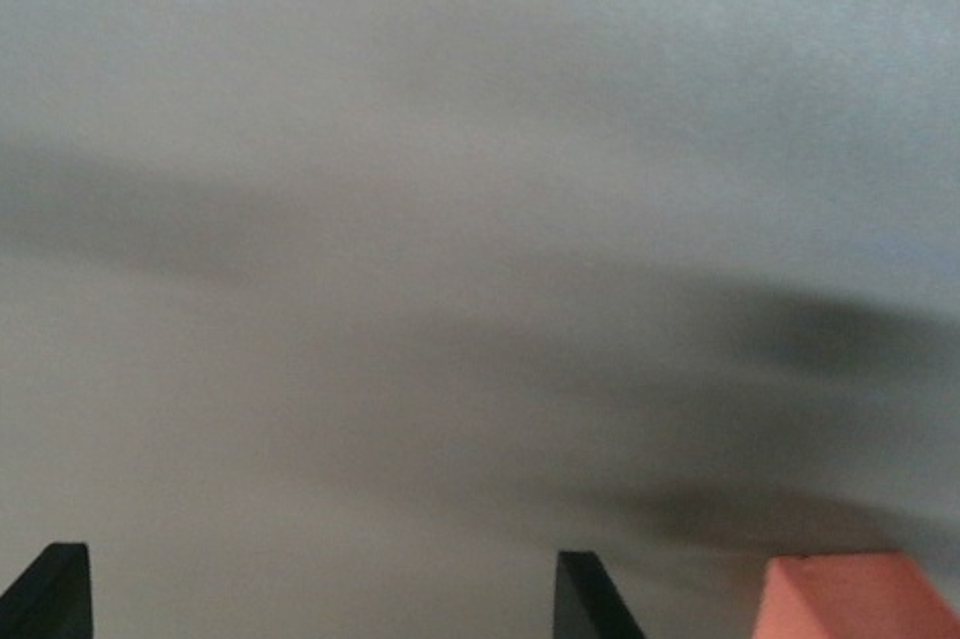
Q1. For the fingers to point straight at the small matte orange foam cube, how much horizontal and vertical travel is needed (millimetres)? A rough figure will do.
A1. right by 205 millimeters, then down by 84 millimeters

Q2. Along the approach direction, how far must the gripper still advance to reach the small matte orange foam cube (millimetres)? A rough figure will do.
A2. 147 millimeters

